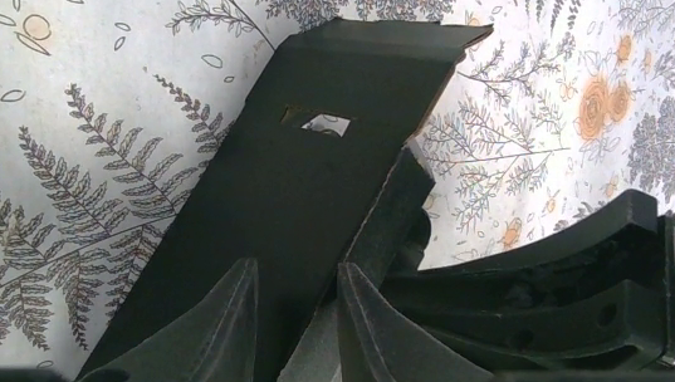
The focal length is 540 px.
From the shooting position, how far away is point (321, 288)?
14.8cm

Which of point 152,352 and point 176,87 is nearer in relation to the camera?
point 152,352

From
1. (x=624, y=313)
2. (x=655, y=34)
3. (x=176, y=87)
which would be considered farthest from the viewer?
(x=655, y=34)

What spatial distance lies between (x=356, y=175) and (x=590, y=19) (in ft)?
0.922

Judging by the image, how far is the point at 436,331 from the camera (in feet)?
0.716

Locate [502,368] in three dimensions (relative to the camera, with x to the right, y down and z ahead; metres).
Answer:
(0.060, 0.065, 0.199)

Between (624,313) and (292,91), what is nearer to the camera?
(624,313)

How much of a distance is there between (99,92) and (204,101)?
0.122 ft

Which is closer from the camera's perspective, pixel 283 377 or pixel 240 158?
pixel 283 377

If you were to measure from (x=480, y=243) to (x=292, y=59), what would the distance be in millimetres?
180

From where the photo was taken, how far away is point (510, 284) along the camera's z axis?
0.732ft

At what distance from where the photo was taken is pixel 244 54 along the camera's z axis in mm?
201

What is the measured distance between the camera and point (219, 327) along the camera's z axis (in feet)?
0.309

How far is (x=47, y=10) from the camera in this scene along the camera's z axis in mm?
155

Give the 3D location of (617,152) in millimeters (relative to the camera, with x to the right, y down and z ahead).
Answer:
(217, -30, 431)

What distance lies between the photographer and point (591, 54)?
375mm

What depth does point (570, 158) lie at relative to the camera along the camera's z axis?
0.382m

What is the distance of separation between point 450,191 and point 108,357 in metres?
0.194

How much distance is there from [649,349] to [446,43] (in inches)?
4.32

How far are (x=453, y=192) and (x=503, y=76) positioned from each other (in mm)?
74

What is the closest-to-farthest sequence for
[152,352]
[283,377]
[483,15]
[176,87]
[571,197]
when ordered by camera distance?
[152,352] < [283,377] < [176,87] < [483,15] < [571,197]

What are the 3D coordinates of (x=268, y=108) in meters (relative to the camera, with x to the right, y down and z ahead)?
(-0.026, -0.030, 0.197)

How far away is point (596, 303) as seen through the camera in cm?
17.8
